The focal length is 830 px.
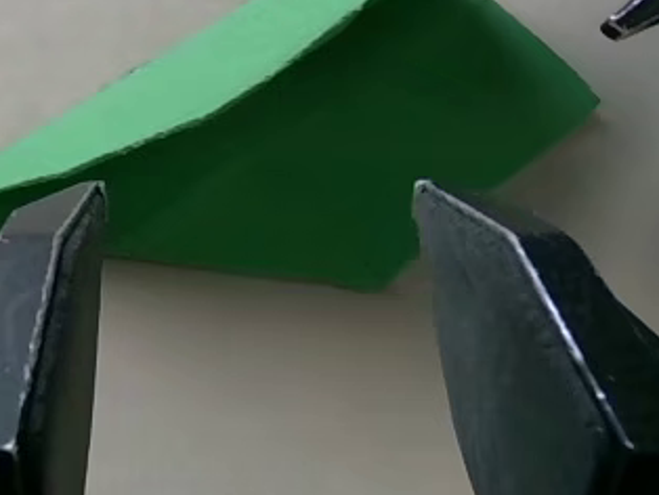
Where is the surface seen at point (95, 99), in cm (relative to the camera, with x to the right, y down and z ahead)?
(-5.0, -3.2, 17.1)

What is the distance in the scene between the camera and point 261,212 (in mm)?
169

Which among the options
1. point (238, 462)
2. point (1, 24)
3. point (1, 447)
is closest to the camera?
point (1, 447)

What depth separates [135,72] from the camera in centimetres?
17.8

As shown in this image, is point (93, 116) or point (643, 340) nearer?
point (643, 340)

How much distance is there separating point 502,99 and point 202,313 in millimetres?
86

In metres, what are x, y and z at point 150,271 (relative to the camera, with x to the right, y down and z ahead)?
(-0.035, 0.005, 0.160)

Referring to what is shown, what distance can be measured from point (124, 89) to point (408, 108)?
0.063 metres

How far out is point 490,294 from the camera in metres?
0.083

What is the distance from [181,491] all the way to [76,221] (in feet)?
0.262

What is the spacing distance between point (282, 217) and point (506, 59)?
0.226 feet

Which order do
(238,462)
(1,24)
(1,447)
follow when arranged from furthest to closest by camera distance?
(1,24) > (238,462) > (1,447)

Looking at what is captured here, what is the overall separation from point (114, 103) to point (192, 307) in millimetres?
46

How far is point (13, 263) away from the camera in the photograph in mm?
70

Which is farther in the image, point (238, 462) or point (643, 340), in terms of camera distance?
point (238, 462)

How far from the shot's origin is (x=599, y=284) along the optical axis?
75mm

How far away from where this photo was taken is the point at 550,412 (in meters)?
0.071

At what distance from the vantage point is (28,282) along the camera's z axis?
6.8 centimetres

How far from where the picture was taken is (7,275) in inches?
2.72

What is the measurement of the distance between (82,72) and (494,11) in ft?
0.324

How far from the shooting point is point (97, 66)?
0.579 ft

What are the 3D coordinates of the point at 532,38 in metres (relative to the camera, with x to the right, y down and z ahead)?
(0.048, -0.050, 0.202)

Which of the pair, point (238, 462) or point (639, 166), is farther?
point (639, 166)
